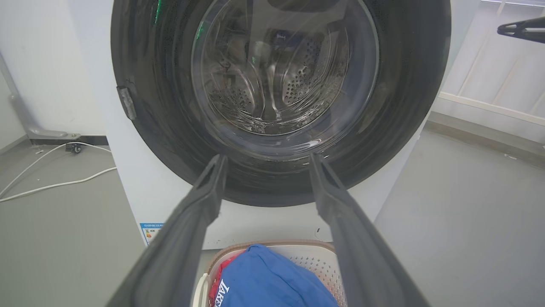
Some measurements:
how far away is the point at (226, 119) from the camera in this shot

15.7 inches

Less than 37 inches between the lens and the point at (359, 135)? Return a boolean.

True

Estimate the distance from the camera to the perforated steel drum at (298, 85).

15.7 inches

